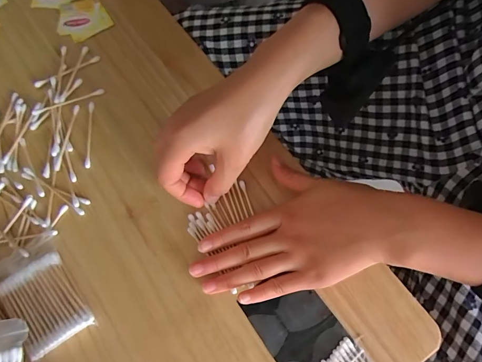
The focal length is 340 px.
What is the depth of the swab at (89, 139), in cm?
33.8
